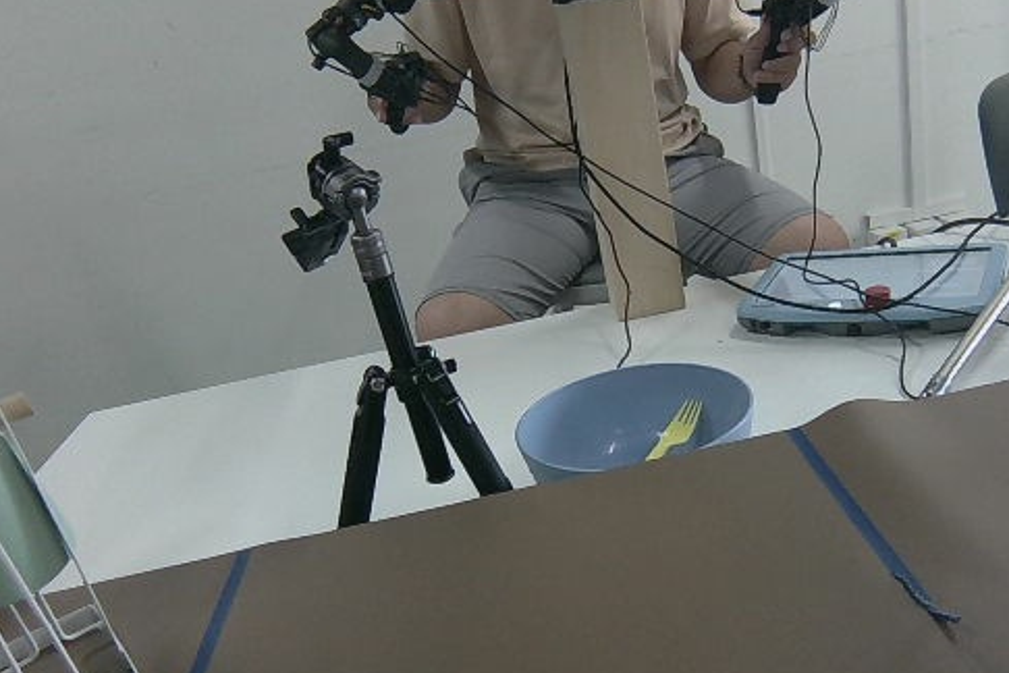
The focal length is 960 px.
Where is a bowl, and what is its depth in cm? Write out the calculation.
Pixel: (603, 420)
Edge pixels: (517, 442), (747, 387)
Size in the image = √((747 − 517)² + (442 − 387)²) = 236 px
Real size ≈ 19.7 cm
Distance from the camera = focal length × real size ÷ size in the image = 960 × 19.7 ÷ 236 = 80.1 cm
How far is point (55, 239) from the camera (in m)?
2.318
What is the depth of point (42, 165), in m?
2.244
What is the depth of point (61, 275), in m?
2.356
